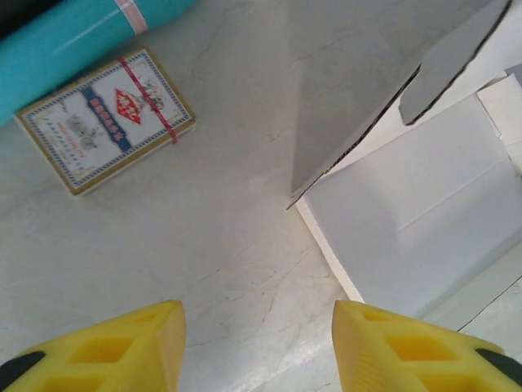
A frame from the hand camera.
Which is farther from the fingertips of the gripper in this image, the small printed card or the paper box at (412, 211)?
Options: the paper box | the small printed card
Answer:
the paper box
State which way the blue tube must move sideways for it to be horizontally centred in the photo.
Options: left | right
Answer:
right
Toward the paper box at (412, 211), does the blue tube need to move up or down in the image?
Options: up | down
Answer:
down
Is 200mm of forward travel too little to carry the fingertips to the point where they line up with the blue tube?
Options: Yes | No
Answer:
No
